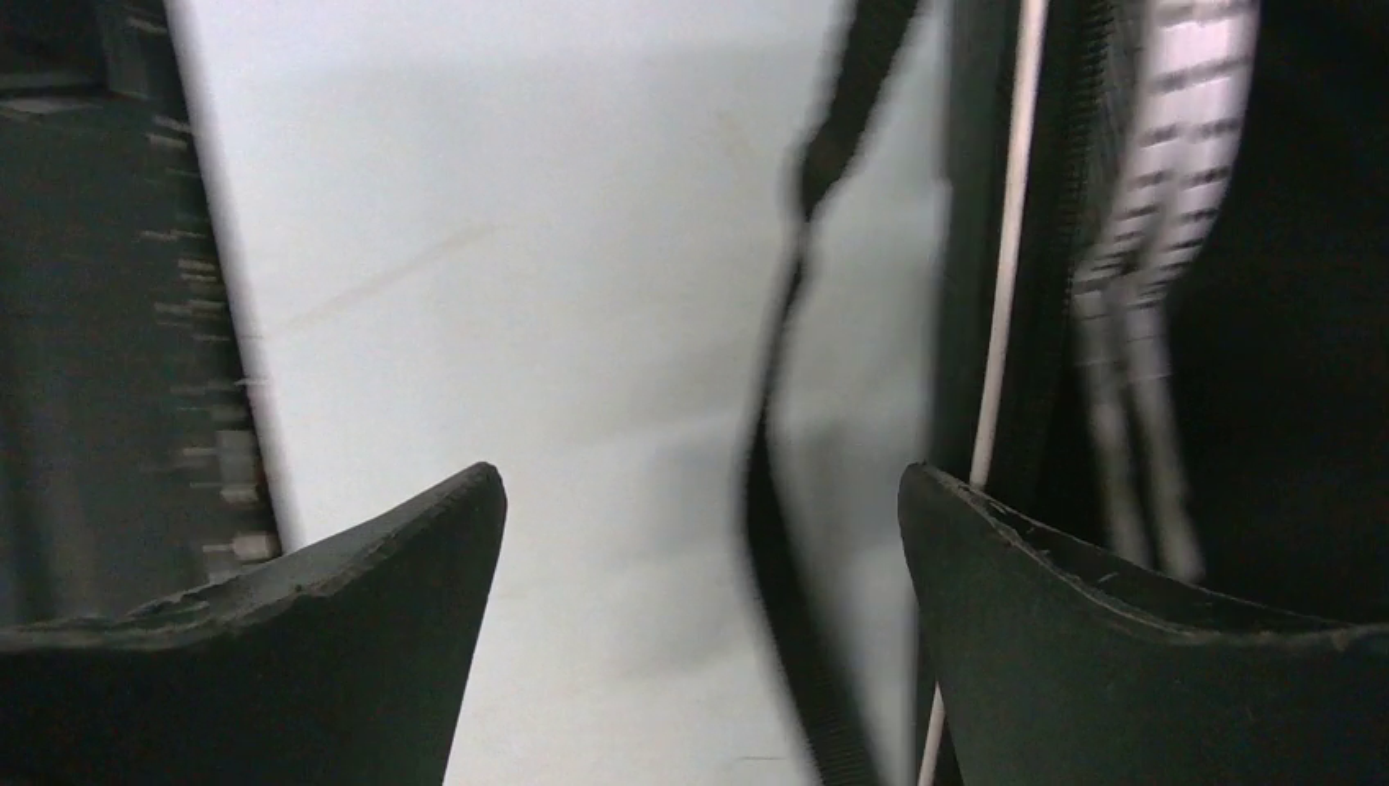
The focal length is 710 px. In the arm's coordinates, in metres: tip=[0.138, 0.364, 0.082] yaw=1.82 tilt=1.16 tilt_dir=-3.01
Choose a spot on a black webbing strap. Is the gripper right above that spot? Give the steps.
Black webbing strap: pixel (813, 667)
Spot straight below the gripper: (638, 511)
Error right in the picture ~ 0.057 m
Error up in the picture ~ -0.048 m
Picture right, in the arm's axes = (cos(yaw), sin(yaw)) = (cos(1.82), sin(1.82)) = (-0.247, 0.969)
Picture up, in the arm's axes = (-sin(yaw), cos(yaw)) = (-0.969, -0.247)
Move = error right * picture right + error up * picture up = 0.057 * (-0.247, 0.969) + (-0.048) * (-0.969, -0.247) = (0.032, 0.067) m
Goal = tip + move = (0.138, 0.364) + (0.032, 0.067) = (0.170, 0.431) m
Distance to move = sqrt(0.032**2 + 0.067**2) = 0.074 m
Lined up (within 0.02 m)? 0.074 >= 0.02, so no
